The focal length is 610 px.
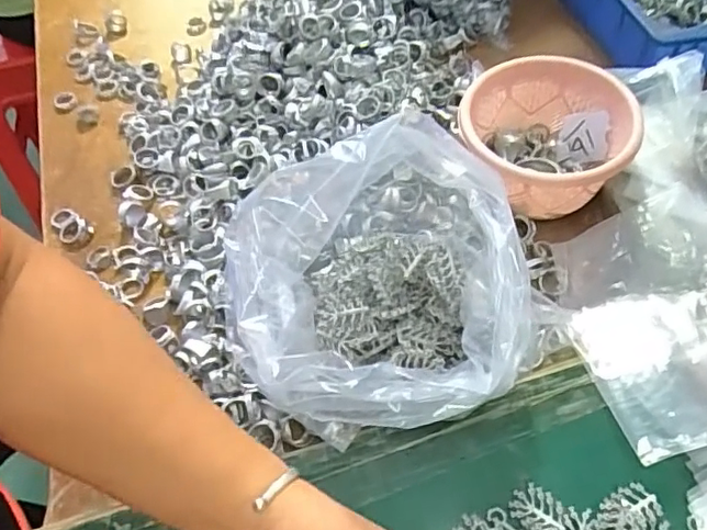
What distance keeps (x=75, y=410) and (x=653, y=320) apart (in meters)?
0.40

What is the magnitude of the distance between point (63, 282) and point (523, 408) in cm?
31.8

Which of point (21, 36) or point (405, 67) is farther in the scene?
point (21, 36)

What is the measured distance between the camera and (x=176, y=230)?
0.57 metres

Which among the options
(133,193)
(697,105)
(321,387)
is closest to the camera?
(321,387)

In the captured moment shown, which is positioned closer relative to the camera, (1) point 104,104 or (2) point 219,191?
(2) point 219,191

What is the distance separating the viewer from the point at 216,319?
51.9 centimetres

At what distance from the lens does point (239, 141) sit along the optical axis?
1.950 ft

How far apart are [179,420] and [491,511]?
0.22 m

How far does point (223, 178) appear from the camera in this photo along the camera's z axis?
22.37 inches

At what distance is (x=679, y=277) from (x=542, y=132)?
0.625 ft

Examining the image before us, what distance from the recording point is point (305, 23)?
2.114ft

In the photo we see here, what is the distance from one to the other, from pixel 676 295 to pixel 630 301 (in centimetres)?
3.5

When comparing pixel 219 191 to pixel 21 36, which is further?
pixel 21 36

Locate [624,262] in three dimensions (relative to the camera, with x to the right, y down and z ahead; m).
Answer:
(0.223, -0.002, 0.497)

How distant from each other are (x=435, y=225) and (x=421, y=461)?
0.19 metres

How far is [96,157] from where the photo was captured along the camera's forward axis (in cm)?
65.0

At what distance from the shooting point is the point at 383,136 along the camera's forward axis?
1.266ft

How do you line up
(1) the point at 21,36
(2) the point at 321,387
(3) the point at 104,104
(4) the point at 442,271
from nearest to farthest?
(2) the point at 321,387 → (4) the point at 442,271 → (3) the point at 104,104 → (1) the point at 21,36

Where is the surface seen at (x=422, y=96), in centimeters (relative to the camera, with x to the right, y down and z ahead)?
(6.8, -16.7, 61.0)

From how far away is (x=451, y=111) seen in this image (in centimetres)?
60.1

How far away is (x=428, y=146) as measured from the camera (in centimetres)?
40.1

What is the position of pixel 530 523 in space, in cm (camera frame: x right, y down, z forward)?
(11.8, 17.2, 39.7)
